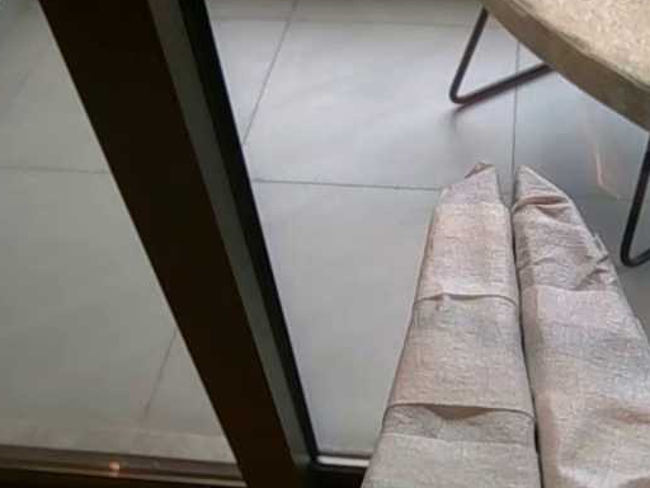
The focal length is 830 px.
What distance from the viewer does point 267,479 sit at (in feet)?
3.936

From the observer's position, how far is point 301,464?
3.903ft

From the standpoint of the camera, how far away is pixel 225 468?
1.279 metres

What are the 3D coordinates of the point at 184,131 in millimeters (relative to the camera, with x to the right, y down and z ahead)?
(-110, -91, 703)

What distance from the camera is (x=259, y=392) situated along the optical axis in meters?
1.012

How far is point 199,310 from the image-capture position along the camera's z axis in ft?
2.944

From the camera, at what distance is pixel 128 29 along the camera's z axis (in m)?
0.632

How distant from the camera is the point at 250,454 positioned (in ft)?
3.746

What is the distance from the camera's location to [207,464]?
1.284 m

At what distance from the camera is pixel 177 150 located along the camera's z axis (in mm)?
720
